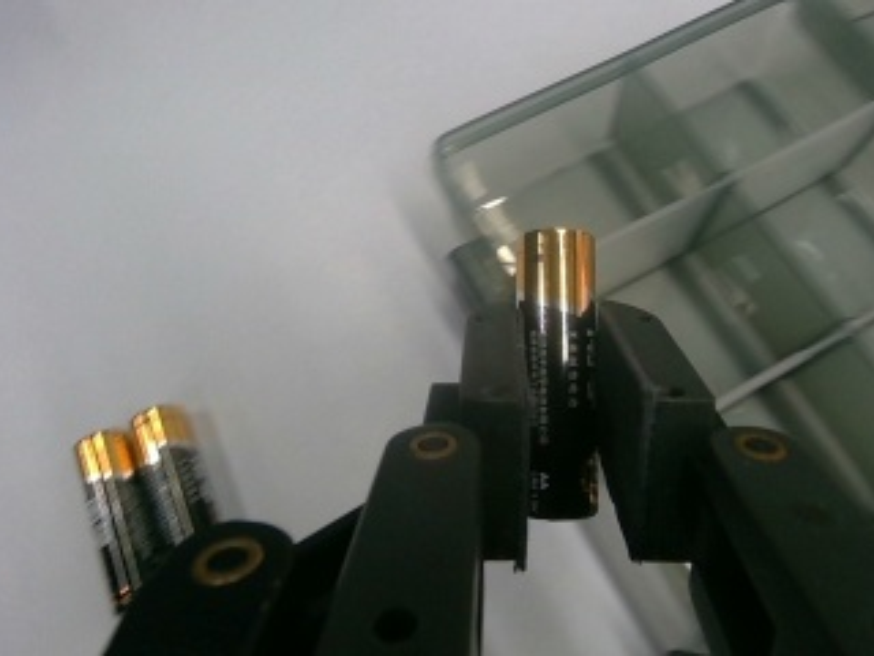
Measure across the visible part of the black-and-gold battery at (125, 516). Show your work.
True span ~ 1.4 cm
Opposite edges: (95, 525), (145, 511)
Span in the image = sqrt((145 - 95)**2 + (525 - 511)**2) = 52 px
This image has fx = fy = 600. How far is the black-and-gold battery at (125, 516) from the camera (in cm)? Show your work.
Depth = focal length * true span / span in the image = 600 * 1.4 / 52 = 16.2 cm
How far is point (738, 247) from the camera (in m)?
0.168
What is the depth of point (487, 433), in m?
0.075
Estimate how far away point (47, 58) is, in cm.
22.5
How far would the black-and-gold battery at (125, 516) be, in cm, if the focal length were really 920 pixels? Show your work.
Depth = focal length * true span / span in the image = 920 * 1.4 / 52 = 24.8 cm
